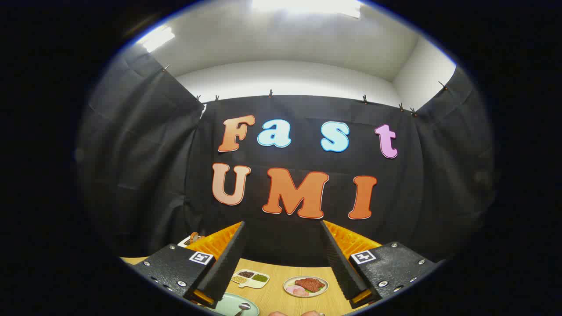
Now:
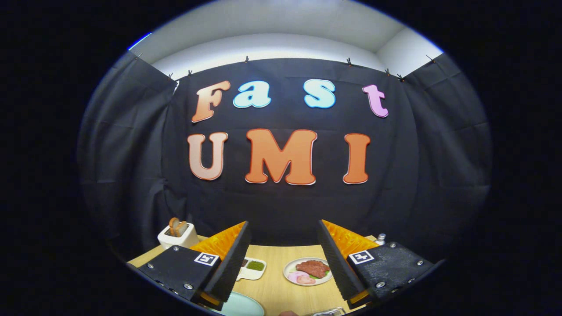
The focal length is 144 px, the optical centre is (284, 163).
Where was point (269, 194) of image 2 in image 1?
[282, 223]
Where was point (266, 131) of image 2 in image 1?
[284, 170]
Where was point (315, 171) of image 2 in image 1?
[324, 208]
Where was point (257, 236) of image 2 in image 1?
[266, 258]
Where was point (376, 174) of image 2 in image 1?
[380, 210]
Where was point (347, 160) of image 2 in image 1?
[354, 199]
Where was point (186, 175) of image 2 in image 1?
[207, 196]
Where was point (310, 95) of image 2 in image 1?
[326, 139]
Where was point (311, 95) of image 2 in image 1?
[327, 139]
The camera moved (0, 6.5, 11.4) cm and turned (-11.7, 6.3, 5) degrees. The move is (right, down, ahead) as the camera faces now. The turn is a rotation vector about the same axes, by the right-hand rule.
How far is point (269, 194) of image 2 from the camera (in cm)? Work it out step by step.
Match in image 1: (282, 223)
Lens distortion: too large to triangulate
Depth by eye: about 74.4 cm
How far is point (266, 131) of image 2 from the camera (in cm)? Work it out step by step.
Match in image 1: (284, 170)
Lens distortion: too large to triangulate
Depth by eye: about 73.1 cm
